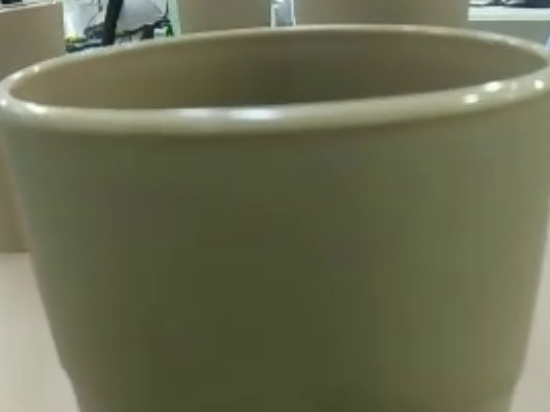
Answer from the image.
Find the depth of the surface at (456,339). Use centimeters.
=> 7.4
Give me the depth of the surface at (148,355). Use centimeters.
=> 7.4
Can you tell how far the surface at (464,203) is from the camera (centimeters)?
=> 6.8
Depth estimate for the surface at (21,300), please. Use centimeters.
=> 41.1
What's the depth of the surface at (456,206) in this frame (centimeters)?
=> 6.7
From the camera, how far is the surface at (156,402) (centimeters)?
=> 7.7
